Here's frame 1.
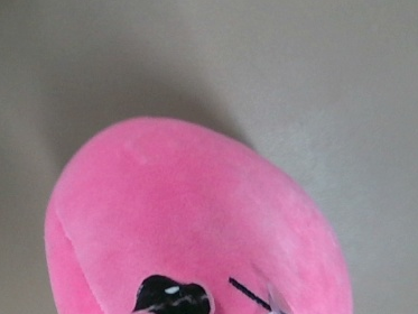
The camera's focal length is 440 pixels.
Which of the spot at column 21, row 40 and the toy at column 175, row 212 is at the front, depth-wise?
The toy at column 175, row 212 is closer.
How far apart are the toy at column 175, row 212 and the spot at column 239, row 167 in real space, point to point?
66 mm
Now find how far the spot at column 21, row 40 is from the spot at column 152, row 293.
I get 305 mm.
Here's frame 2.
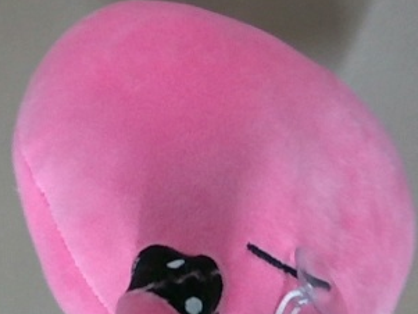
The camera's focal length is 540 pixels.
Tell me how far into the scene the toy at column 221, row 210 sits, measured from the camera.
About 217 mm from the camera.
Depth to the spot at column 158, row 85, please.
Roughly 247 mm.
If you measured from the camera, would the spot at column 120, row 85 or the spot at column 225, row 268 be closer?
Pretty sure it's the spot at column 225, row 268.
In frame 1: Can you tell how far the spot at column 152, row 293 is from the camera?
About 129 mm.
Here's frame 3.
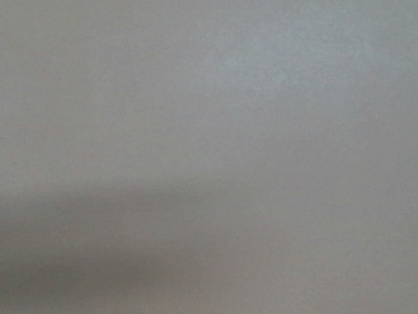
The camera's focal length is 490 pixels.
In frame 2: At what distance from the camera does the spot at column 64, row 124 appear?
Maybe 243 mm.
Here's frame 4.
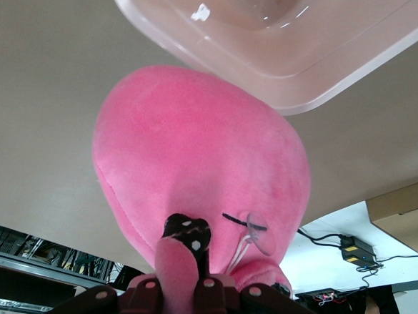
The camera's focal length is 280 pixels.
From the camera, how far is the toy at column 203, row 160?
185 mm or so.
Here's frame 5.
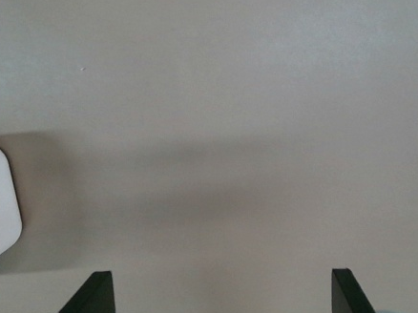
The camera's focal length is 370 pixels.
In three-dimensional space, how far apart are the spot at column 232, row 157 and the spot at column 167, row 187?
I get 124 mm.
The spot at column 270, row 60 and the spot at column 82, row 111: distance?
I'd say 326 mm.
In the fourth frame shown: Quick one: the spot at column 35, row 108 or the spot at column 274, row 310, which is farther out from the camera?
The spot at column 35, row 108 is more distant.
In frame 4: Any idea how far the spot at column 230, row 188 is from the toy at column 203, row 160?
26 mm
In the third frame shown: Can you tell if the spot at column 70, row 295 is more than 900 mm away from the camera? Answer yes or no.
No
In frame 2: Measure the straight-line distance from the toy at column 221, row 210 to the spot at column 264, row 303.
That's roughly 41 mm.
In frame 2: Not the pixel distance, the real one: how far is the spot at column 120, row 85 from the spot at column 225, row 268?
Approximately 99 mm.
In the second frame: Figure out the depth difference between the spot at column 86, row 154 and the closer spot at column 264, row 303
Around 38 mm deeper.
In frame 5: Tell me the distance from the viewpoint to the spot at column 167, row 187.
I'd say 645 mm.
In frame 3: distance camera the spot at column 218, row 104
Estimated at 593 mm.
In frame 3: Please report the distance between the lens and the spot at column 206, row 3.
582 mm, roughly.
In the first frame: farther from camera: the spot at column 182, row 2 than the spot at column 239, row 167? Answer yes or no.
Yes
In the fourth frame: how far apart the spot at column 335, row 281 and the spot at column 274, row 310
1207 mm or so.
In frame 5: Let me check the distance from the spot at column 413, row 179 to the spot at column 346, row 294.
roughly 523 mm
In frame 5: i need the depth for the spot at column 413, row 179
570 mm.
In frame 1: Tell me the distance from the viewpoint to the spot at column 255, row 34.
The camera is 358 mm from the spot at column 255, row 34.
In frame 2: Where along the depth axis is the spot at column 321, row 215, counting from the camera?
The depth is 221 mm.
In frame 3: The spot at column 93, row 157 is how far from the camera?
About 598 mm.
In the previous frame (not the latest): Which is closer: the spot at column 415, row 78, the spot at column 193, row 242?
It looks like the spot at column 193, row 242 is nearer.
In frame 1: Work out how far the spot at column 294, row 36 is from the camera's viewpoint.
I'd estimate 357 mm.
